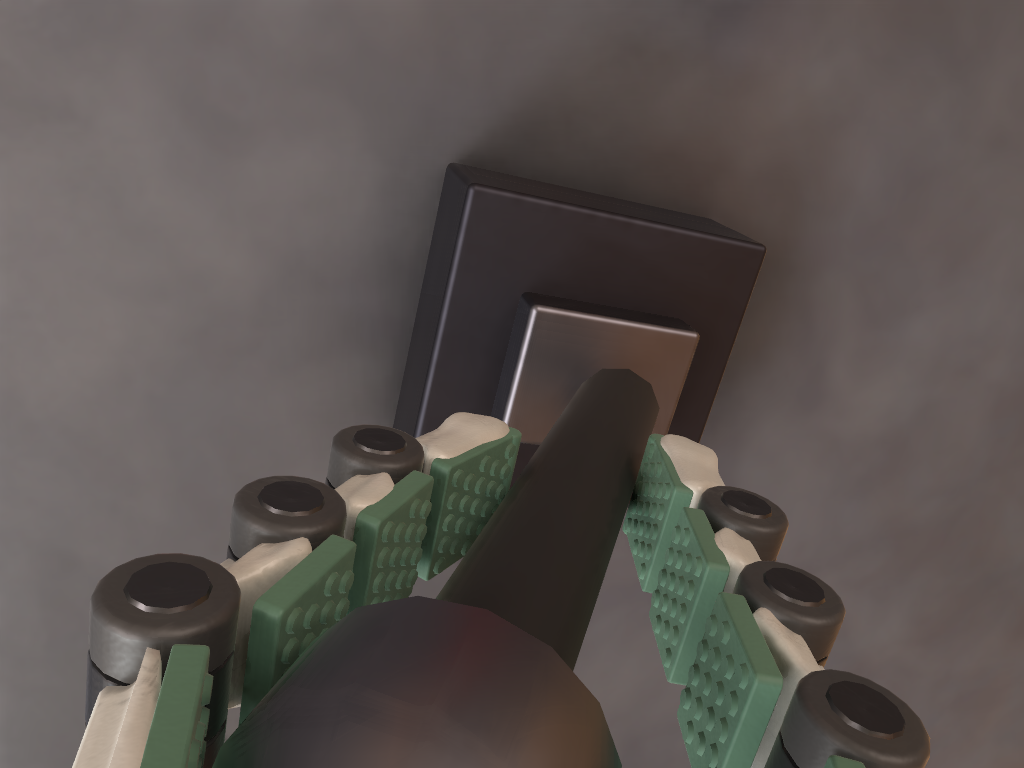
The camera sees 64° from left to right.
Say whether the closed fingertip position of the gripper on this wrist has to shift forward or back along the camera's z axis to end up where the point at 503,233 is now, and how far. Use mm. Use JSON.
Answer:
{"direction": "forward", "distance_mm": 69}

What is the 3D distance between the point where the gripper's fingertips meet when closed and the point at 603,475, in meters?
0.016

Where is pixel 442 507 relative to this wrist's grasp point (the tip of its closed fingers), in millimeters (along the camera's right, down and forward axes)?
(-13, -1, -15)

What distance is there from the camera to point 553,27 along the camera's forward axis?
23.6cm

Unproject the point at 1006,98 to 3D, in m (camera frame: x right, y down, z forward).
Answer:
(0.166, -0.096, 0.277)

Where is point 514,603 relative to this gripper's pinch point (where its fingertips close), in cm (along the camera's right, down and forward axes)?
(-0.1, 0.7, -4.3)

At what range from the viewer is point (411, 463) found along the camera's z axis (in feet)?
0.420

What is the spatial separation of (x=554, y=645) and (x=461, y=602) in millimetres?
13

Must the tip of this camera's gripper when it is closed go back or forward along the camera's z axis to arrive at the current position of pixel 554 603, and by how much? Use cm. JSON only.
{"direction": "back", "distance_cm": 3.8}

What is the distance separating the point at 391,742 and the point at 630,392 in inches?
5.32

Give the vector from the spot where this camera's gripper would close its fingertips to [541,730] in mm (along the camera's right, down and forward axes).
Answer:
(1, 11, -72)

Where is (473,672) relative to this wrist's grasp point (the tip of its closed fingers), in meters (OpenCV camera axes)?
(-0.005, 0.006, -0.070)

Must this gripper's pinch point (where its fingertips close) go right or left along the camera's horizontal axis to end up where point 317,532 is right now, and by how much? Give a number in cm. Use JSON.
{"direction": "left", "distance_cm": 2.7}

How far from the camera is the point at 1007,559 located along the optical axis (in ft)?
1.203

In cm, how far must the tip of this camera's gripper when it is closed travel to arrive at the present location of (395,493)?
3.5

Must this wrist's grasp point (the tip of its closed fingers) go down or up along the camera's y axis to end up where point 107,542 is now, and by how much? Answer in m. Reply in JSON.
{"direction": "down", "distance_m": 0.030}

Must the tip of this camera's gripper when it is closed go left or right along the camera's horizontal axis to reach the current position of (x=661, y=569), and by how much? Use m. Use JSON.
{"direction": "right", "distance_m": 0.023}

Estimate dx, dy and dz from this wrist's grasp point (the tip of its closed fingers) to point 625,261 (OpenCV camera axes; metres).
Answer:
(0.030, -0.055, 0.080)

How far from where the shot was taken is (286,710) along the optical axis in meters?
0.074
